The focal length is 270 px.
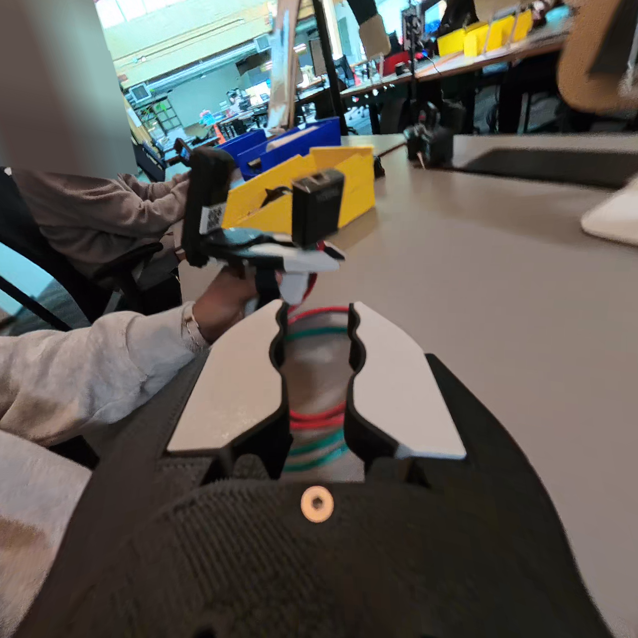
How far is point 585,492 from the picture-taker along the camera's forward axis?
0.160m

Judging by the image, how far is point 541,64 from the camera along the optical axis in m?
1.322

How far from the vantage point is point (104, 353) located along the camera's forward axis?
0.972ft

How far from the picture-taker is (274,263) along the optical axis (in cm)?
26.2

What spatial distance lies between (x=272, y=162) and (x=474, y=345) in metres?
0.742

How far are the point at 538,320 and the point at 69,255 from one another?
1.260 m

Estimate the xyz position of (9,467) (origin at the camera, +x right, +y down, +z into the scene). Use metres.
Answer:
(-0.249, 0.120, 0.216)

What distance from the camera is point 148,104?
494.9cm

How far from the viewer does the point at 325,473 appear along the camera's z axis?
0.696 ft

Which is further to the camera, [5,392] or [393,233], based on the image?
[393,233]

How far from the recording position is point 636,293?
23.7 cm

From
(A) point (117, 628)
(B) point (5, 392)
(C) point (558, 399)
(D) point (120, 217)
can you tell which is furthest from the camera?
(D) point (120, 217)

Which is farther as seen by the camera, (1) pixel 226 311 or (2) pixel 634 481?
(1) pixel 226 311

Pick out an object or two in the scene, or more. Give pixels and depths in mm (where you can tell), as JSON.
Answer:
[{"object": "green cord coil", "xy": [316, 452]}, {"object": "red cord coil", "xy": [317, 417]}, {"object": "switch", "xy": [317, 207], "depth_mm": 233}]

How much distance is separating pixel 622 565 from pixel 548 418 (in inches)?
3.06

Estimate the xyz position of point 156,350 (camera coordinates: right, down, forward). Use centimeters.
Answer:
(-18.4, 3.6, 30.4)

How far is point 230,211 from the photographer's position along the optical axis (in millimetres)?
571

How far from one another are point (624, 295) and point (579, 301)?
0.033 metres
